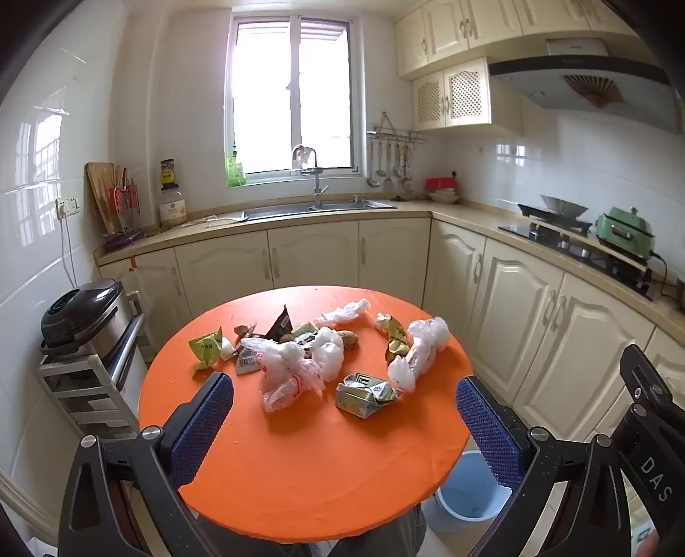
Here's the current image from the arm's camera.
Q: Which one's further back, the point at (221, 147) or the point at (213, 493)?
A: Between the point at (213, 493) and the point at (221, 147), the one that lies farther from the camera is the point at (221, 147).
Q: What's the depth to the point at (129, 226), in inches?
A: The depth at the point at (129, 226) is 47 in.
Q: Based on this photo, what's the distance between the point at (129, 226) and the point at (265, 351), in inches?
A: Straight-line distance, the point at (129, 226) to the point at (265, 351): 57 in.
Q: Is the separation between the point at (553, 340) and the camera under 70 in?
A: Yes.
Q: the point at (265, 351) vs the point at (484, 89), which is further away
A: Between the point at (265, 351) and the point at (484, 89), the greater distance from the camera belongs to the point at (484, 89).
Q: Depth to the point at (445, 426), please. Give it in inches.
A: Along the camera's viewing axis, the point at (445, 426) is 13 in out.
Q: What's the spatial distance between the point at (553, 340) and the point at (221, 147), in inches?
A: The point at (553, 340) and the point at (221, 147) sit about 84 in from each other.
